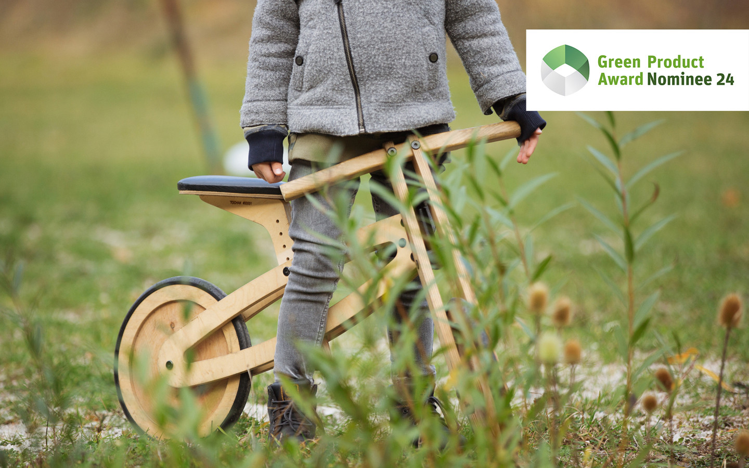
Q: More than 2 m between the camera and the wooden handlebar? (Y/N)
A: N.
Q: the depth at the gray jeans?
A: I'd estimate 1.53 m.
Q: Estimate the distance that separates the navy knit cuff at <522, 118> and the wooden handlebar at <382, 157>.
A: Estimated: 0.25 m.
